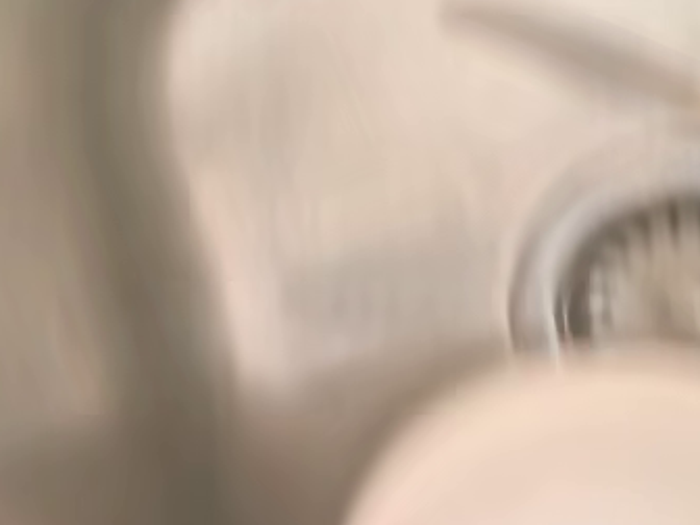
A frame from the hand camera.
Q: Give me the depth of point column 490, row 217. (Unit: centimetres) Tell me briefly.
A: Its depth is about 41.3 centimetres.
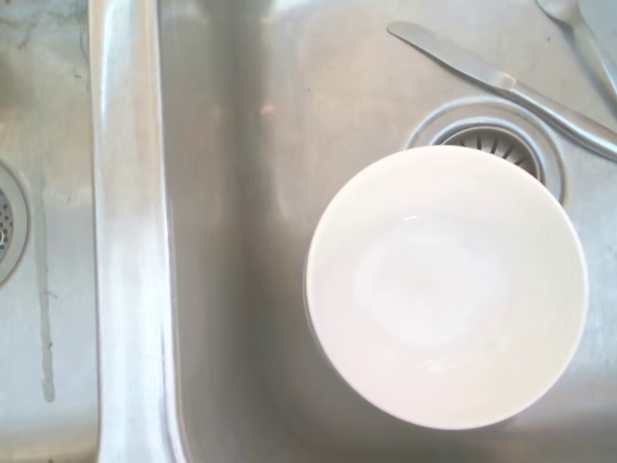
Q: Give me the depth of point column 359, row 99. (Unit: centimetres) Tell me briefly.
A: Its depth is about 42.2 centimetres.
